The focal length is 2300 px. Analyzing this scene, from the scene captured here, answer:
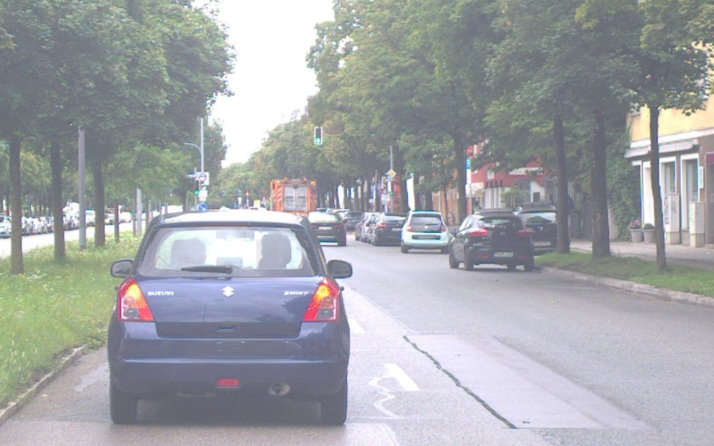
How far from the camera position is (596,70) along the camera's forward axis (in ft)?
153

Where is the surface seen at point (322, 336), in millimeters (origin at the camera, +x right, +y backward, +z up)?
(-226, -15071, -740)

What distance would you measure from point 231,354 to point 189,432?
79 centimetres

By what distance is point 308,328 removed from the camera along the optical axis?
15062 mm

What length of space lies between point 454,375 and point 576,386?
1455 mm

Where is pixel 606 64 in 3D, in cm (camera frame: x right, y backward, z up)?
(501, -4659, 318)

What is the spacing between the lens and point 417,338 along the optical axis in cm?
2648

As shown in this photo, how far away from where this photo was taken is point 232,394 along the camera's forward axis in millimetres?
15021

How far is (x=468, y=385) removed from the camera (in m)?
19.9

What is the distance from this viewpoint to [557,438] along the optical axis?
1547 centimetres

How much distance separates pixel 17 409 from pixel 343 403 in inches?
93.2

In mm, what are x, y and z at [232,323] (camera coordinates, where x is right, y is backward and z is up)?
(-815, -15050, -651)

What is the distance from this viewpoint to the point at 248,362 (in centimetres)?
1505

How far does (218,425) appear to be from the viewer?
599 inches

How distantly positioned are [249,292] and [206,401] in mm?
1005

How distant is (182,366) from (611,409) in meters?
4.18

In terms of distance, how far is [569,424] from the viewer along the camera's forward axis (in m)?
16.5
